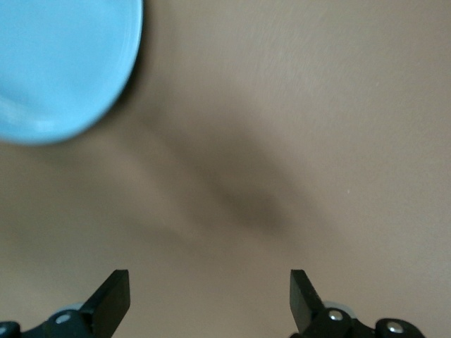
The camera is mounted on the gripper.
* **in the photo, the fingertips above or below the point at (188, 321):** Above.
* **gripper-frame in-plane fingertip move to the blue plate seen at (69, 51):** Left 0.113 m, up 0.152 m.
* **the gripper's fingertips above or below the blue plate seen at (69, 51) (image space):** Below.
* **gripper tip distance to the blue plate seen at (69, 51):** 0.198 m.
